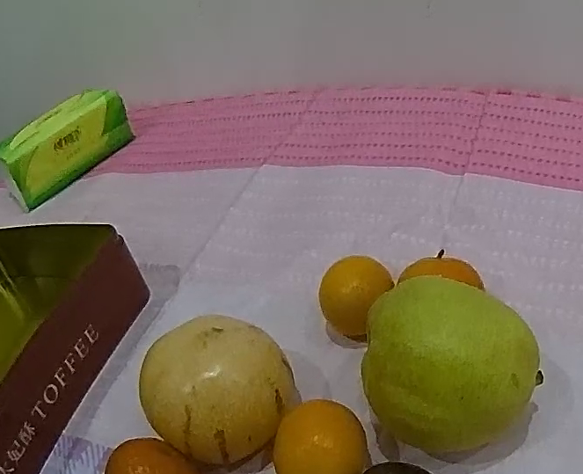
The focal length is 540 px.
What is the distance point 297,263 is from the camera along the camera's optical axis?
310mm

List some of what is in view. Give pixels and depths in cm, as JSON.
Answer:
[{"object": "green tissue pack", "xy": [64, 145], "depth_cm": 49.6}, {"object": "green pear-like fruit", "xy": [451, 365], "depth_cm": 16.1}, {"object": "pale yellow round fruit", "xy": [218, 387], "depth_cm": 19.3}]

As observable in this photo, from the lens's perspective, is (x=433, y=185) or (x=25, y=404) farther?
(x=433, y=185)

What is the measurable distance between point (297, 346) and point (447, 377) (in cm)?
10.7

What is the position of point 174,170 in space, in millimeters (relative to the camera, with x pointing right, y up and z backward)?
(-101, 60, -458)

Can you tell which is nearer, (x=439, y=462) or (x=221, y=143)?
(x=439, y=462)

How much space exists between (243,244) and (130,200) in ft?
0.480

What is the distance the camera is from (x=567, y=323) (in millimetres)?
228

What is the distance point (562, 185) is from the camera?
319 mm

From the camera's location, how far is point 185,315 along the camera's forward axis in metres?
0.298

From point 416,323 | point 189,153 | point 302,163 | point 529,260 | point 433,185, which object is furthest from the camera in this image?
point 189,153

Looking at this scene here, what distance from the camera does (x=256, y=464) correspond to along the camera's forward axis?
0.209m

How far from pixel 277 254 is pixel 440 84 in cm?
24.9

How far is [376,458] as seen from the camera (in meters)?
0.198

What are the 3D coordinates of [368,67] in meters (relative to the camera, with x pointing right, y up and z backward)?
(0.064, 0.160, -0.486)

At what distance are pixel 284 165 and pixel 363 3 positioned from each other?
0.564ft

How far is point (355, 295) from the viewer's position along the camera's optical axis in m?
0.238

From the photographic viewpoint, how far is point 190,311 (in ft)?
0.983
